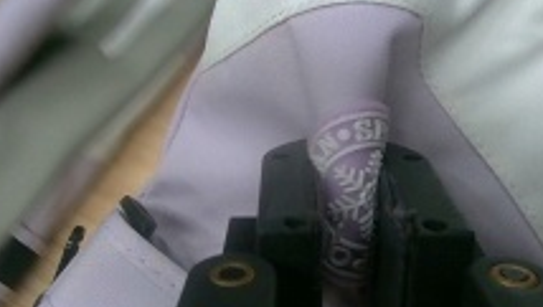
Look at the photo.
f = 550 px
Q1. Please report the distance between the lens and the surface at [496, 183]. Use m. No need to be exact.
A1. Around 0.11 m.

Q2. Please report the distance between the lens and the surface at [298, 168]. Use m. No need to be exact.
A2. Around 0.09 m.

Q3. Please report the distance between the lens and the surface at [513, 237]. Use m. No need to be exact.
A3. Around 0.12 m.

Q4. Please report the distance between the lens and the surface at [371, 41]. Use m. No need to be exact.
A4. Around 0.09 m.

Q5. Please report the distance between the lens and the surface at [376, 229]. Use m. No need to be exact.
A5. Around 0.09 m.

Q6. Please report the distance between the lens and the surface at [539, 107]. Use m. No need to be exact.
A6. Around 0.10 m.

